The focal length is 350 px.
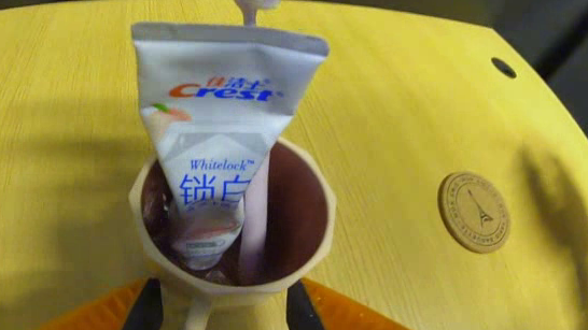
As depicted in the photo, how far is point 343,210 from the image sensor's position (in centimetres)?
25.4

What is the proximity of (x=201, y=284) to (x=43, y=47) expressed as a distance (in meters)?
0.304

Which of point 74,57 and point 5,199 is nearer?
point 5,199

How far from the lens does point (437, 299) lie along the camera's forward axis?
234 millimetres

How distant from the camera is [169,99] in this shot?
9.2cm

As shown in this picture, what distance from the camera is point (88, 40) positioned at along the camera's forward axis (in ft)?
0.886

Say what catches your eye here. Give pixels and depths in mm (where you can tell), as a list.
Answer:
- white toothpaste tube (219,114)
- round brown coaster (474,212): 292 mm
- beige cup (296,226)

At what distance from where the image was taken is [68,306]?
15.3cm

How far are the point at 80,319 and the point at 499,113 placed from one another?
49.8cm

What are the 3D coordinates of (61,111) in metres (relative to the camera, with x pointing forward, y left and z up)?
(0.221, 0.179, 0.045)

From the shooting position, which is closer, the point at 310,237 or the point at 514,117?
the point at 310,237

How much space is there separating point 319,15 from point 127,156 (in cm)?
32.0

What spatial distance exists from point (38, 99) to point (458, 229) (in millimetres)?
375

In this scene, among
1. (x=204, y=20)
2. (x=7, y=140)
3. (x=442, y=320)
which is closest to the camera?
(x=7, y=140)

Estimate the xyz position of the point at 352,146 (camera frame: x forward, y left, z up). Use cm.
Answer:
(29.3, -5.1, 1.7)

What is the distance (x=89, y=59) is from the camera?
0.258m

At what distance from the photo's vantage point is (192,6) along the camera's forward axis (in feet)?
1.090

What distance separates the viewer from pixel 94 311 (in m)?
0.104
